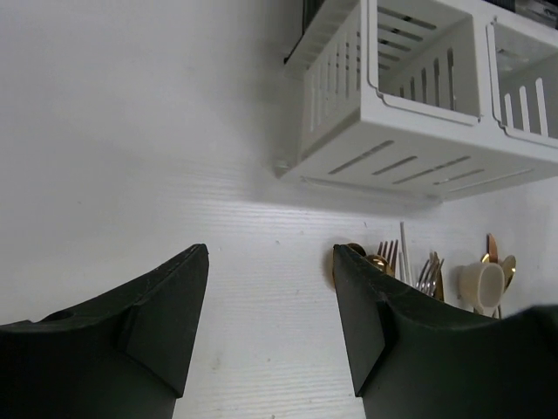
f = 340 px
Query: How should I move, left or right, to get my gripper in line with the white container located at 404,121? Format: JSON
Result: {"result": "right"}
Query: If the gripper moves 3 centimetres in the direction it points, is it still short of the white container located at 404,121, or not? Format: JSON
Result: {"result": true}
